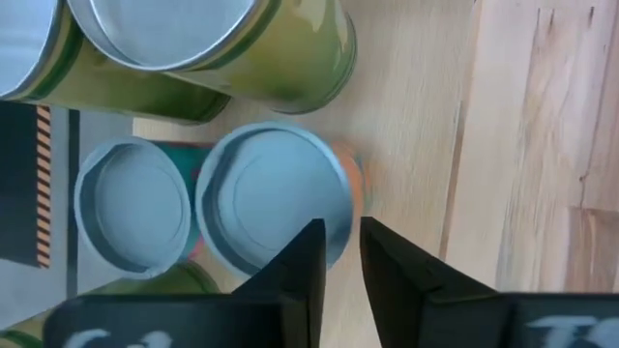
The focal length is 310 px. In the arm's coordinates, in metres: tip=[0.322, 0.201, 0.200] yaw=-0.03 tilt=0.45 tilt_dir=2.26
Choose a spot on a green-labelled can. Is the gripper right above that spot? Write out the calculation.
Green-labelled can: at (138, 228)
Going straight down, the gripper lands at: (341, 231)
Gap right in the image ≈ -0.094 m
Gap up in the image ≈ -0.005 m
Image right, in the arm's axes = (cos(yaw), sin(yaw)) = (cos(-0.03), sin(-0.03)) = (1.000, -0.030)
Image up, in the arm's axes = (-sin(yaw), cos(yaw)) = (0.030, 1.000)
Move = gap right * image right + gap up * image up = -0.094 * (1.000, -0.030) + (-0.005) * (0.030, 1.000) = (-0.094, -0.002) m
Goal = tip + move = (0.322, 0.201) + (-0.094, -0.002) = (0.228, 0.199) m
Length of the move = sqrt((-0.094)^2 + (-0.002)^2) = 0.094 m
Lined up (within 0.02 m)? 0.094 >= 0.02, so no
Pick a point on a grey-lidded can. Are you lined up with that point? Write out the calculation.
Grey-lidded can: at (282, 179)
Going straight down, the gripper lands at: (341, 231)
Gap right in the image ≈ -0.022 m
Gap up in the image ≈ 0.018 m
Image right, in the arm's axes = (cos(yaw), sin(yaw)) = (cos(-0.03), sin(-0.03)) = (1.000, -0.030)
Image up, in the arm's axes = (-sin(yaw), cos(yaw)) = (0.030, 1.000)
Move = gap right * image right + gap up * image up = -0.022 * (1.000, -0.030) + 0.018 * (0.030, 1.000) = (-0.021, 0.019) m
Goal = tip + move = (0.322, 0.201) + (-0.021, 0.019) = (0.301, 0.220) m
Length of the move = sqrt((-0.021)^2 + 0.019^2) = 0.028 m
Lined up (within 0.02 m)? 0.028 >= 0.02, so no
